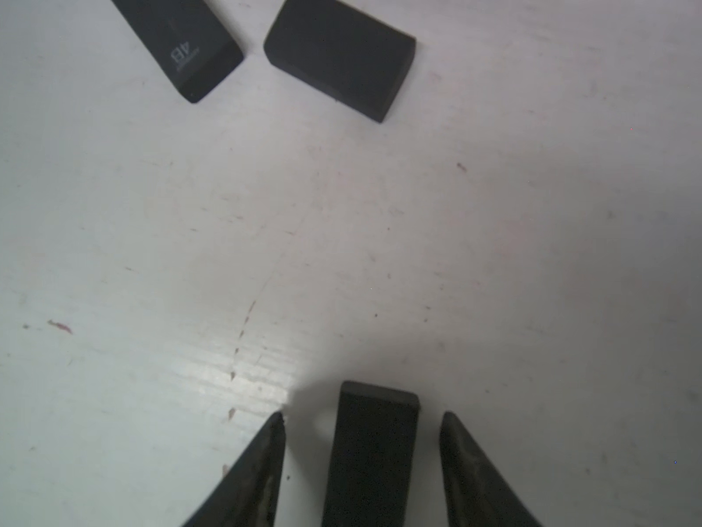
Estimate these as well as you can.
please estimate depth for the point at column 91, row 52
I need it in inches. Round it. About 4 in.
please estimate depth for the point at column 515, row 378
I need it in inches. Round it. About 4 in.
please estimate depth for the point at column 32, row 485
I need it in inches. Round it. About 4 in.
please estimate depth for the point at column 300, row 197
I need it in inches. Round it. About 4 in.
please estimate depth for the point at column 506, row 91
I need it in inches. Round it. About 4 in.
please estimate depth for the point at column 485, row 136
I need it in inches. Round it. About 4 in.
